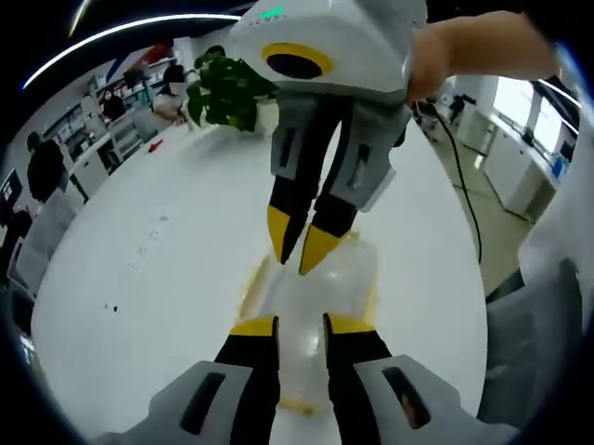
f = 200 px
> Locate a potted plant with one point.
column 223, row 88
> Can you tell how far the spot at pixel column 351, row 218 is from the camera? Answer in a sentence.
The camera is 0.116 meters from the spot at pixel column 351, row 218.
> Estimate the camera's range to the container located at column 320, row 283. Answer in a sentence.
That's 0.245 meters.
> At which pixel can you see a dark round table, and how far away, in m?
I can't see the dark round table here.
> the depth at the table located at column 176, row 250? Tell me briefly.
Estimated at 0.278 meters.
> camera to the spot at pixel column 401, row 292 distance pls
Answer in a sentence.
The camera is 0.227 meters from the spot at pixel column 401, row 292.
